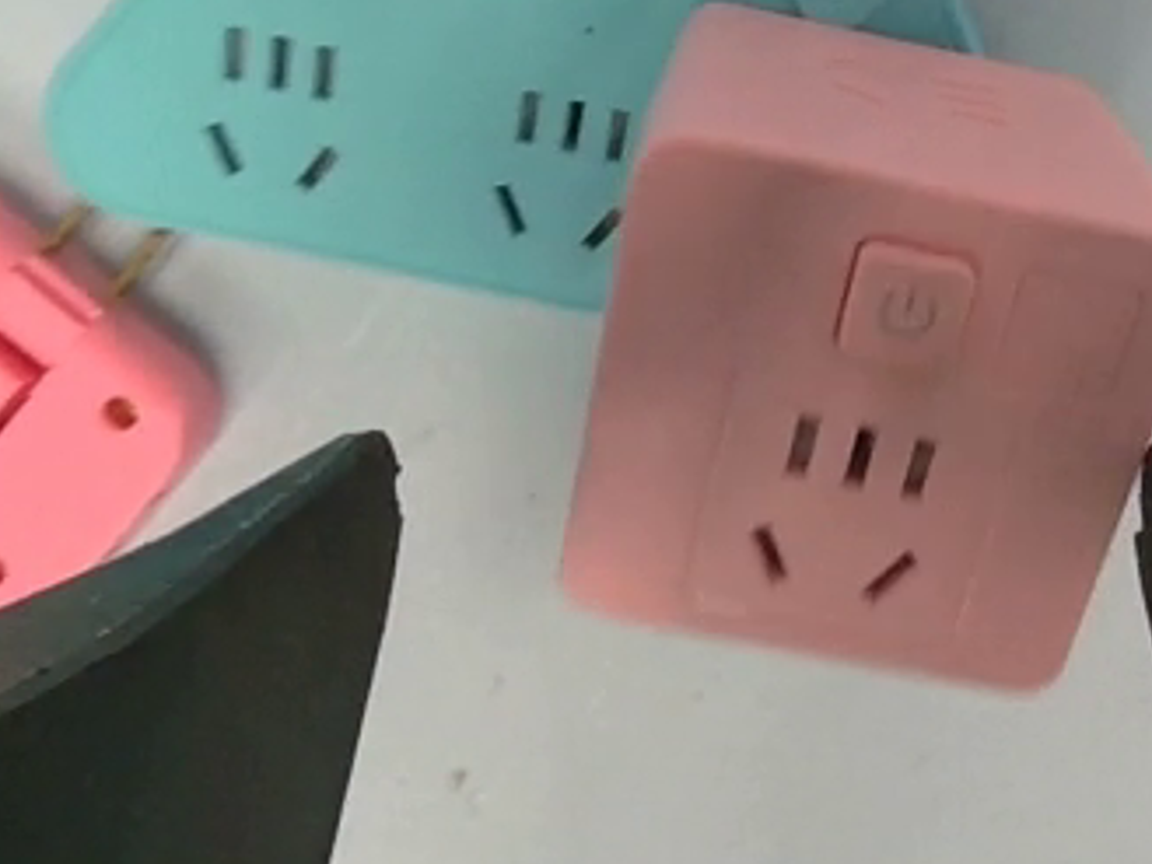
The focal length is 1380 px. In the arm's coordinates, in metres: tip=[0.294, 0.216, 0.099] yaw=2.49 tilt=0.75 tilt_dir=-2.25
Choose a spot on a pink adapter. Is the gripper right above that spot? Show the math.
Pink adapter: at (912, 281)
Where the gripper would land: (764, 460)
Offset right in the image ≈ 0.015 m
Offset up in the image ≈ 0.020 m
Image right, in the arm's axes = (cos(yaw), sin(yaw)) = (cos(2.49), sin(2.49)) = (-0.795, 0.606)
Image up, in the arm's axes = (-sin(yaw), cos(yaw)) = (-0.606, -0.795)
Move = offset right * image right + offset up * image up = 0.015 * (-0.795, 0.606) + 0.020 * (-0.606, -0.795) = (-0.024, -0.007) m
Target = tip + move = (0.294, 0.216) + (-0.024, -0.007) = (0.270, 0.209) m
Distance to move = sqrt((-0.024)^2 + (-0.007)^2) = 0.025 m
Lined up (within 0.02 m)? 0.025 >= 0.02, so no
